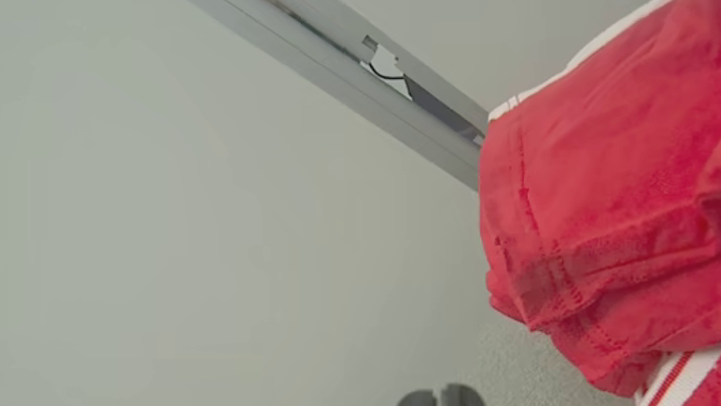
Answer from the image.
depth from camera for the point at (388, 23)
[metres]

Roughly 0.632 meters

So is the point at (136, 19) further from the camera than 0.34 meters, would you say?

Yes

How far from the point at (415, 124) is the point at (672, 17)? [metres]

Roughly 0.431 meters

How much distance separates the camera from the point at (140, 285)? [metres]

Roughly 0.745 meters

